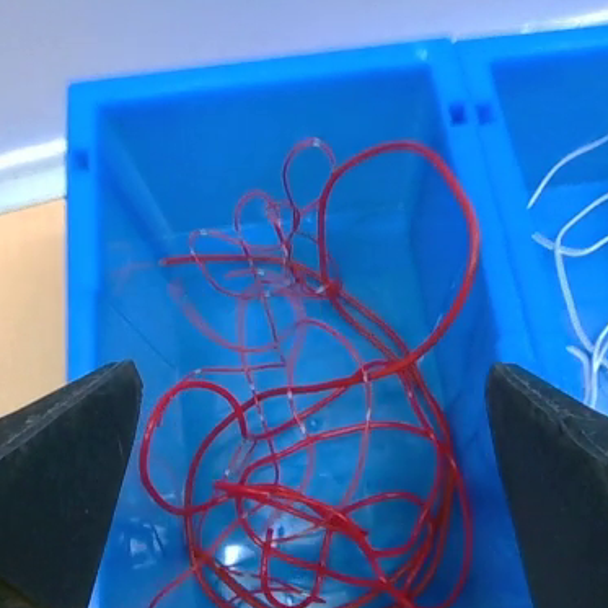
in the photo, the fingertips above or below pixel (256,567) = above
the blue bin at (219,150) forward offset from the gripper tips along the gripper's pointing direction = 15cm
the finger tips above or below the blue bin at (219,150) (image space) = below
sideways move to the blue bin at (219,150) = left 4cm
